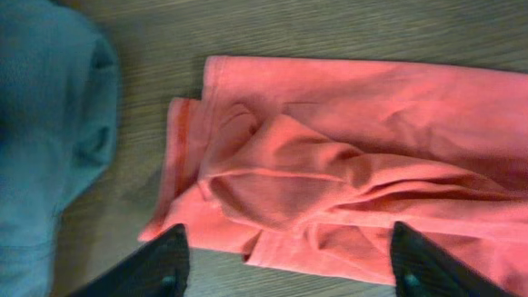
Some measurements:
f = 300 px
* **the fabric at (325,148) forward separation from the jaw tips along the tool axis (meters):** 0.100
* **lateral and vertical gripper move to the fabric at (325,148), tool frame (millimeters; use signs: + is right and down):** (23, 22)
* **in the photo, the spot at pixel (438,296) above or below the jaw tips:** below
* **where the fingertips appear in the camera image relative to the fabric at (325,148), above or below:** below
